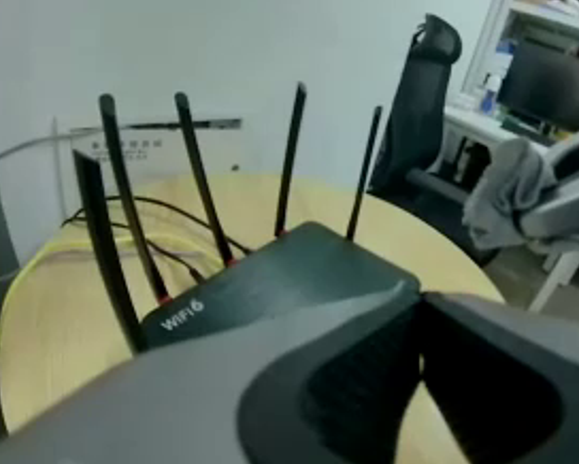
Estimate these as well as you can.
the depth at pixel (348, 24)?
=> approximately 59.3 cm
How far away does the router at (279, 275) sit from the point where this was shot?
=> approximately 35.8 cm
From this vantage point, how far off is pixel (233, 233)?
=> approximately 47.6 cm
